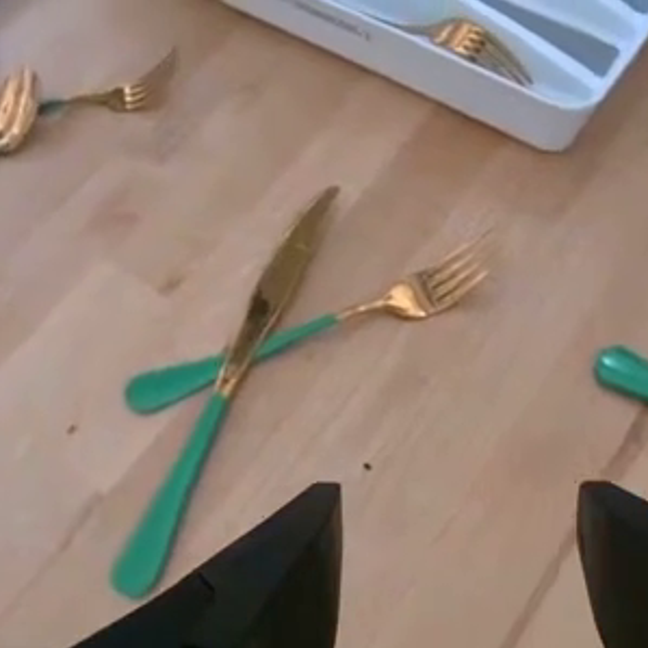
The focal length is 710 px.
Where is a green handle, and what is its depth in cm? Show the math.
Location: (137, 571)
Endpoints: (125, 595), (223, 397)
Size in pixels = √((223 − 125)² + (595 − 397)²) = 221 px
Physical size ≈ 9.9 cm
Depth = focal length × physical size ÷ size in pixels = 710 × 9.9 ÷ 221 = 31.8 cm
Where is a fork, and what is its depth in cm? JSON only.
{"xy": [425, 293], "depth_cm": 36.3}
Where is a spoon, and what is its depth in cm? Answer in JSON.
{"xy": [11, 115], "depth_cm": 41.0}
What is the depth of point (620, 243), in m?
0.38
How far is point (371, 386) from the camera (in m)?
0.35
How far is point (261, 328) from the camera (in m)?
0.36
